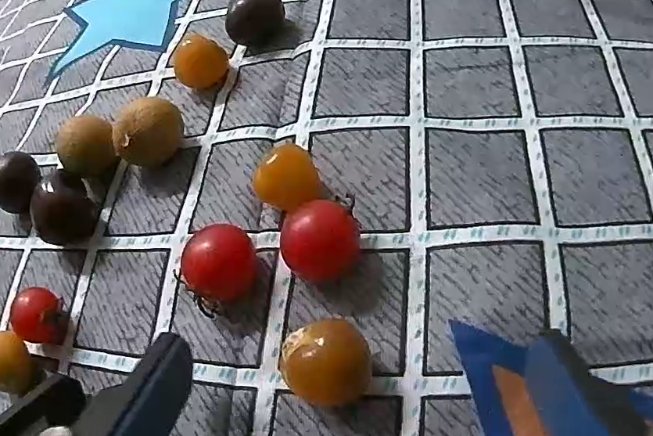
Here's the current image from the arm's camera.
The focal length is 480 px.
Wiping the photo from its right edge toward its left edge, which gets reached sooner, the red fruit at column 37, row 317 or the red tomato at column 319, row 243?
The red tomato
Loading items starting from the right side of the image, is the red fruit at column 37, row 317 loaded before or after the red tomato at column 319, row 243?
After
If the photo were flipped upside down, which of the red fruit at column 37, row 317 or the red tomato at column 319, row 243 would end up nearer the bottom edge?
The red tomato
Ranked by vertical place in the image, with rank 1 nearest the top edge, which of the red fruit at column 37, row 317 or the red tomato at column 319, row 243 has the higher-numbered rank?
The red fruit
